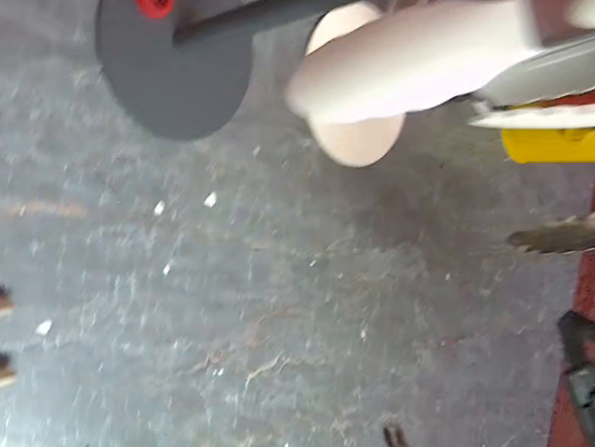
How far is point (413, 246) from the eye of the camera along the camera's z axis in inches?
24.91

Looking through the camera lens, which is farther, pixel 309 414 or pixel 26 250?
pixel 309 414

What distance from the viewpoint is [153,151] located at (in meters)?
0.400

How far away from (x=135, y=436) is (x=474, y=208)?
0.449m

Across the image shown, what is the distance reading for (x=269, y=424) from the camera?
1.658 ft

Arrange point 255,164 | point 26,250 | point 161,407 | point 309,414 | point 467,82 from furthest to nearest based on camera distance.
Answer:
1. point 309,414
2. point 255,164
3. point 161,407
4. point 26,250
5. point 467,82

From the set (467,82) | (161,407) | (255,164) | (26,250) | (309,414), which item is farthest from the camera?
(309,414)

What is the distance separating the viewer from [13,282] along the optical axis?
0.330m

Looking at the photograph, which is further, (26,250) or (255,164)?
(255,164)

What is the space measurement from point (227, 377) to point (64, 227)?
0.187 m

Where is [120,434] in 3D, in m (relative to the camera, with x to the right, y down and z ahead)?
(-0.127, 0.143, 0.400)

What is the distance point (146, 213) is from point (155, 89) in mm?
86

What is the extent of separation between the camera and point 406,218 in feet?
2.040

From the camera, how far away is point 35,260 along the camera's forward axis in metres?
0.340

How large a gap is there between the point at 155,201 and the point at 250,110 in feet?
0.374

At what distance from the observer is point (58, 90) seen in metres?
0.341

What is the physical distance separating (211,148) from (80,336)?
0.168m

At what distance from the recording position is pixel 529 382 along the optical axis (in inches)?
31.89

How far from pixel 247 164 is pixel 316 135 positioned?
0.265 ft

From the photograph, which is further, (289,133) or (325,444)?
(325,444)

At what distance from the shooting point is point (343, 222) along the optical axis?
0.555 m

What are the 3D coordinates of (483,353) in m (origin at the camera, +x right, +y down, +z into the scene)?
(0.188, 0.130, 0.734)

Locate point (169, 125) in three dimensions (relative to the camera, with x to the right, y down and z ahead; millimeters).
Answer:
(-93, -68, 406)
